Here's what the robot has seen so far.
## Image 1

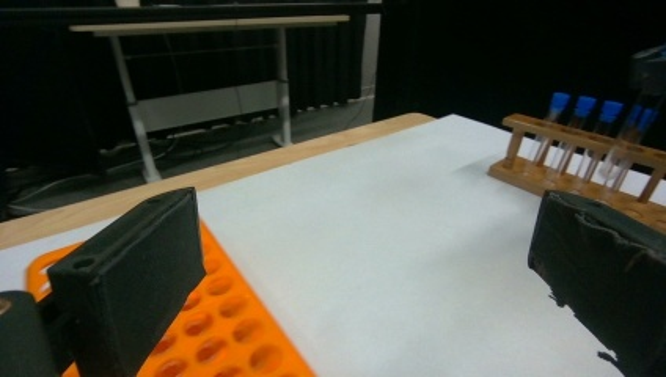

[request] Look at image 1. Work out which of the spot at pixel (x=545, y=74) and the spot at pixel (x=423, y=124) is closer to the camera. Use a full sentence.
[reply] In the depth comparison of the spot at pixel (x=545, y=74) and the spot at pixel (x=423, y=124), the closer one is the spot at pixel (x=423, y=124).
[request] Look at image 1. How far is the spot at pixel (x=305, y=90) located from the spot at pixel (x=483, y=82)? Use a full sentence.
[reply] The distance separating the spot at pixel (x=305, y=90) and the spot at pixel (x=483, y=82) is roughly 1543 mm.
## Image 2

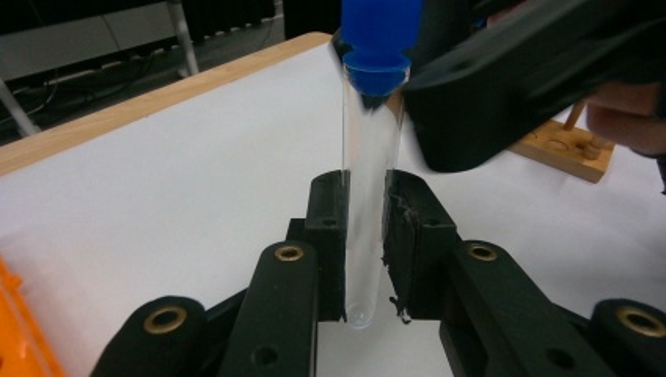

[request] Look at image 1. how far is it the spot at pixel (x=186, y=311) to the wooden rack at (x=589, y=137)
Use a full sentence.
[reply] The actual distance between the spot at pixel (x=186, y=311) and the wooden rack at (x=589, y=137) is close to 458 mm.
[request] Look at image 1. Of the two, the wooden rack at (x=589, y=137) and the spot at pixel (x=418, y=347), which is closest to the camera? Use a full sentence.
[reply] Looking at the wooden rack at (x=589, y=137) and the spot at pixel (x=418, y=347), the camera sits closer to the spot at pixel (x=418, y=347).
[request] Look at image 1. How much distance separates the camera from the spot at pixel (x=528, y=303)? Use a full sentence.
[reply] The spot at pixel (x=528, y=303) has a depth from the camera of 289 mm.
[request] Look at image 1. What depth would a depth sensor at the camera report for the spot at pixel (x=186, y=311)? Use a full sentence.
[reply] Along the camera's viewing axis, the spot at pixel (x=186, y=311) is 218 mm out.
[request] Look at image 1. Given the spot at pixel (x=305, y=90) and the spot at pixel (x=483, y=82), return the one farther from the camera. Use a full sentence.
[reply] Between the spot at pixel (x=483, y=82) and the spot at pixel (x=305, y=90), the one that lies farther from the camera is the spot at pixel (x=305, y=90).
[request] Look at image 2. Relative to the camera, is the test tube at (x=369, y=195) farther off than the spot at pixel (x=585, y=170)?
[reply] nope
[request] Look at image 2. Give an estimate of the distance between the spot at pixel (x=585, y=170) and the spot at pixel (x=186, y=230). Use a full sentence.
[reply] The actual distance between the spot at pixel (x=585, y=170) and the spot at pixel (x=186, y=230) is close to 368 mm.
